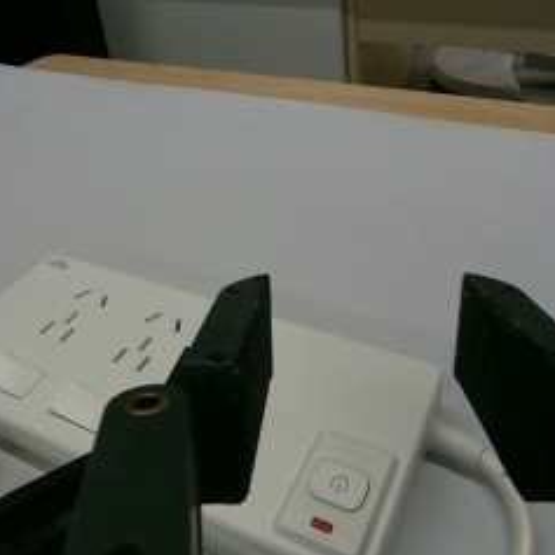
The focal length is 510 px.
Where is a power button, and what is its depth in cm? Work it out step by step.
Location: (338, 483)
Edges: (312, 474), (366, 496)
Size in pixels = sqrt((366 - 312)**2 + (496 - 474)**2) = 58 px
Actual size ~ 1.9 cm
Depth = focal length * actual size / size in pixels = 510 * 1.9 / 58 = 16.7 cm
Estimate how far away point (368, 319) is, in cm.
25.0
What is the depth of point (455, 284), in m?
0.263
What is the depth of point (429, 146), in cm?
37.1
